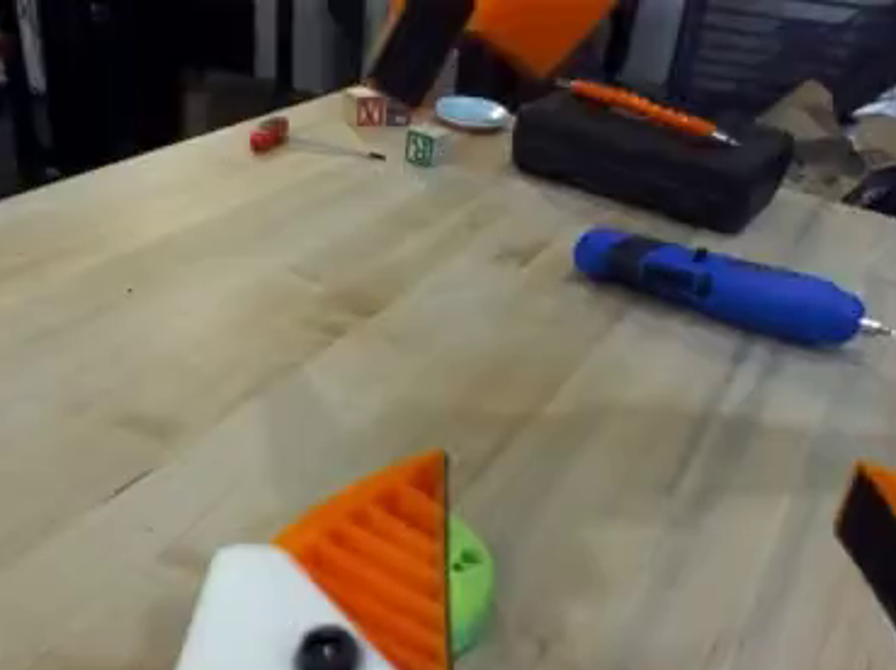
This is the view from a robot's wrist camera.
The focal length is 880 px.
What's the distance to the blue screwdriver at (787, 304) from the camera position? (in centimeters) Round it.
61 centimeters
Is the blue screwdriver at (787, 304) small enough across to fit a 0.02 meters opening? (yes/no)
no
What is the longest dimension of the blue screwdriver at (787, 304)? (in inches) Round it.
9 inches
